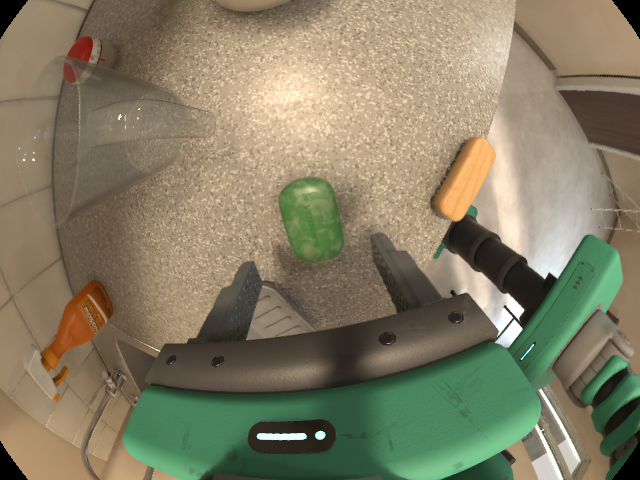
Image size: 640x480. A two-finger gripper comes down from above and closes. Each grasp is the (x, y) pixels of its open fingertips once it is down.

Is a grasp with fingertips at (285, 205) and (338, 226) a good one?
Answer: No

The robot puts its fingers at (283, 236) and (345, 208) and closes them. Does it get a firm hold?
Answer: Yes

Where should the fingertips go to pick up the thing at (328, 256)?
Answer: [[275, 226], [348, 208]]

